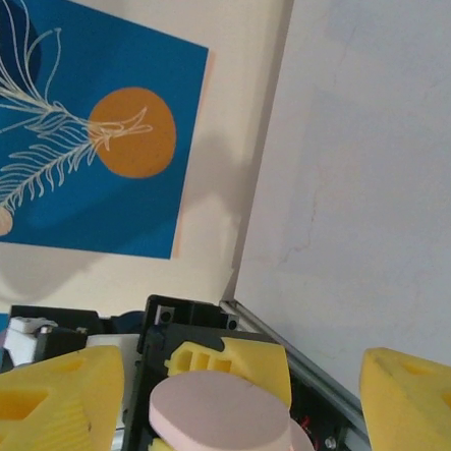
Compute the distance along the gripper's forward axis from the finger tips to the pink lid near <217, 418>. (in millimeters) 22 mm.
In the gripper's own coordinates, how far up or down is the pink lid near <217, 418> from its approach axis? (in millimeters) 49 mm down.
